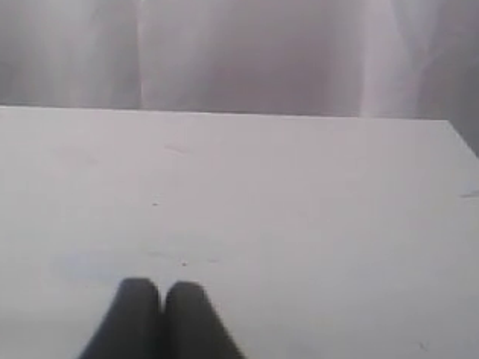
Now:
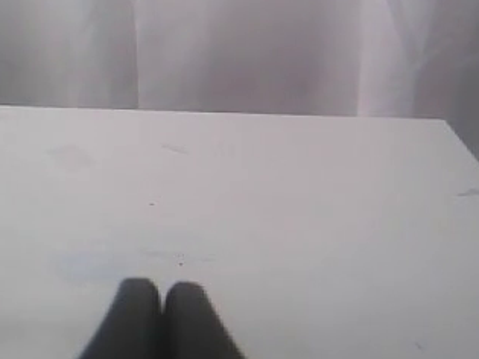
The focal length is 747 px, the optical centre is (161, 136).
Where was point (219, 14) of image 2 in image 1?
[222, 14]
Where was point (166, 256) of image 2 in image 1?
[168, 256]
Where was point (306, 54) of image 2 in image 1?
[308, 54]
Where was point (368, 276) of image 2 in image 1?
[372, 276]
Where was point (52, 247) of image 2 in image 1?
[55, 247]
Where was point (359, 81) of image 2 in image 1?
[362, 81]
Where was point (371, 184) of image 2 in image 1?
[374, 185]
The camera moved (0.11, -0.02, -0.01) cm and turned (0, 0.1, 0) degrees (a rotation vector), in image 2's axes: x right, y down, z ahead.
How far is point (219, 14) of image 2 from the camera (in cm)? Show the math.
In image 1: (222, 14)
Lens distortion: small
Without the rotation = (222, 14) rotated by (0, -0.1, 0) degrees = (221, 14)
Shift in x = 221 - 219 = 2 px, too small to triangulate
Depth ≈ 79.4 cm
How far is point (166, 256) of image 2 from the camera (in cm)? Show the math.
In image 1: (168, 256)
Lens distortion: small
Without the rotation = (168, 256) rotated by (0, -0.1, 0) degrees = (167, 256)
Shift in x = 167 - 166 = 1 px, too small to triangulate
Depth ≈ 51.1 cm
